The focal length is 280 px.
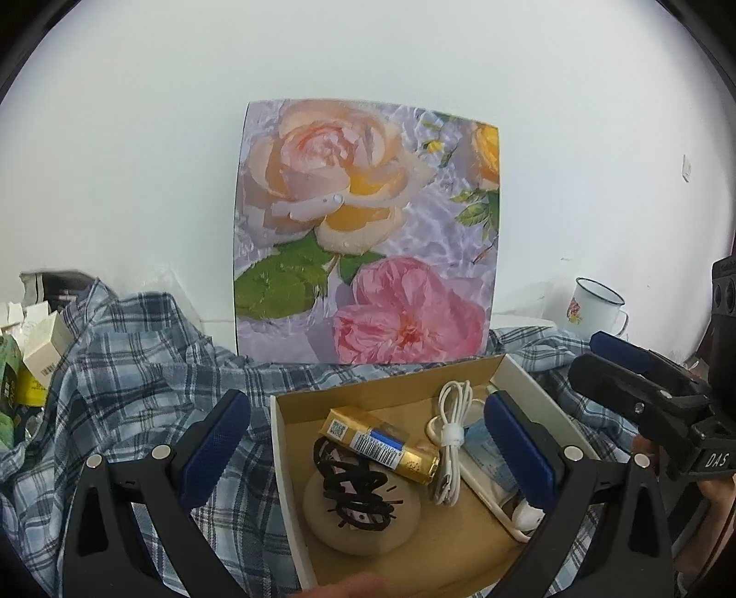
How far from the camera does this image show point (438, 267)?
0.301 m

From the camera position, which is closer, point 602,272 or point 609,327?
point 609,327

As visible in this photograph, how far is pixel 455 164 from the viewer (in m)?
0.277

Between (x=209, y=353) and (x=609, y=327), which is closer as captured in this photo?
(x=209, y=353)

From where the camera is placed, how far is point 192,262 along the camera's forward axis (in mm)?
330

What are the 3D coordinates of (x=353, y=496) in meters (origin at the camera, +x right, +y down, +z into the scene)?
(-0.008, 0.113, 0.145)

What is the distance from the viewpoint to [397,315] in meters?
0.307

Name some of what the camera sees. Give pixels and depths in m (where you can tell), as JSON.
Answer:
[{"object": "blue plaid shirt", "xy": [129, 368], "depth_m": 0.194}, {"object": "cardboard box", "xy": [394, 388], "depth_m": 0.247}, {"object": "white enamel mug", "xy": [596, 308], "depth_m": 0.351}, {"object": "rose-print board", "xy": [368, 234], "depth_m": 0.284}, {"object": "coiled white cable", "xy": [448, 442]}, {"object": "gold pack", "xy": [382, 446], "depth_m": 0.173}]

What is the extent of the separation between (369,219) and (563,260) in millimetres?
415

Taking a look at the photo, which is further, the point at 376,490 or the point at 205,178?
the point at 205,178

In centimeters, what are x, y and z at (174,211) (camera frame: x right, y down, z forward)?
(-25.4, -12.9, 29.2)

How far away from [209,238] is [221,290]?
2.99 inches

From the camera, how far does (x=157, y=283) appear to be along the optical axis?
31.9 centimetres

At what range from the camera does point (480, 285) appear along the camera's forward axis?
312 mm

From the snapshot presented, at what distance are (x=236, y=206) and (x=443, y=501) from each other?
0.332 metres

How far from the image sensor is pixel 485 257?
30.6 cm

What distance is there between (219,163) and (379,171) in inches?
7.84

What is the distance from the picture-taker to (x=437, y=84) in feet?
0.917
